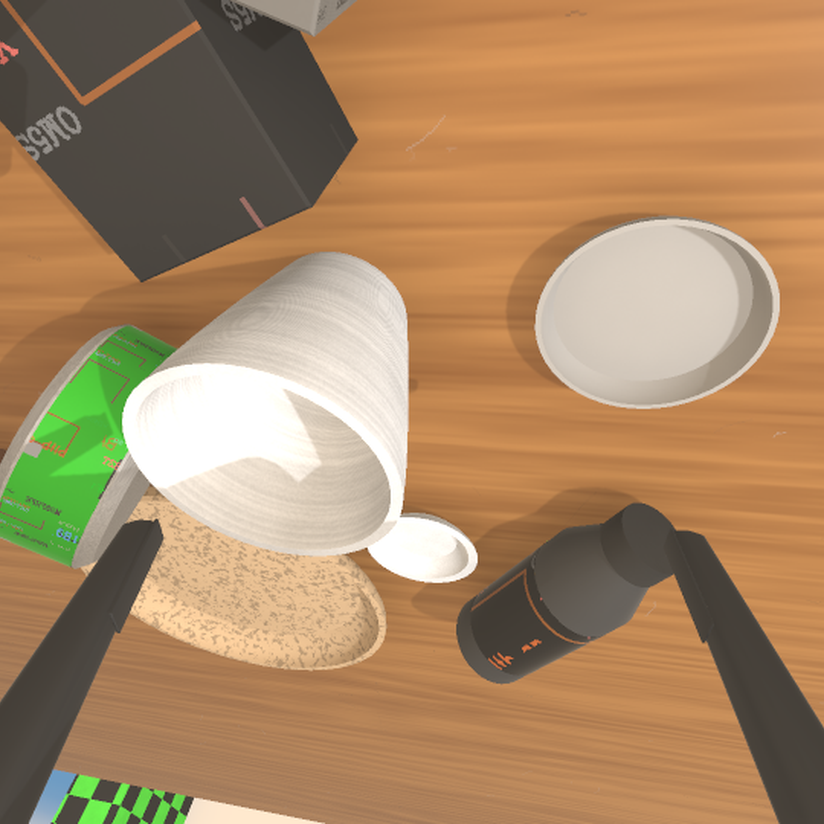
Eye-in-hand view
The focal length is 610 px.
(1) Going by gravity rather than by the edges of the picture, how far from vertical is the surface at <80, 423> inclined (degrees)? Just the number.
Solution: 27
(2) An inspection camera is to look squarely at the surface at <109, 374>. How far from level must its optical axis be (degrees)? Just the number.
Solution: 4
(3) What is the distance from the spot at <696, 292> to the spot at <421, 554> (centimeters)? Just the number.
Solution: 18.8
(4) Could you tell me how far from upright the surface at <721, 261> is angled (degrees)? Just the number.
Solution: 90
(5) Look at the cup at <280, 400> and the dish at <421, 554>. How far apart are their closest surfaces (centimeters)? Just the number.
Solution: 7.7
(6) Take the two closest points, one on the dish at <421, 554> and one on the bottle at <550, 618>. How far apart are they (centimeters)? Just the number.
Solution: 1.1
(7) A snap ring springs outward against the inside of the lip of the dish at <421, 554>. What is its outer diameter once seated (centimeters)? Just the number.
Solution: 4.6
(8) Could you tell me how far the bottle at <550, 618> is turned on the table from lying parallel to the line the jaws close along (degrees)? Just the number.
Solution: 65
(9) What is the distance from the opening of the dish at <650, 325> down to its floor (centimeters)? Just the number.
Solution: 0.8
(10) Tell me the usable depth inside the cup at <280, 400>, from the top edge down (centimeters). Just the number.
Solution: 6.9
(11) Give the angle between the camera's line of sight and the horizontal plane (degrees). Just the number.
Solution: 44
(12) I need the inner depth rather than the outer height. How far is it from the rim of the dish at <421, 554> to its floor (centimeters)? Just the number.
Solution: 0.8
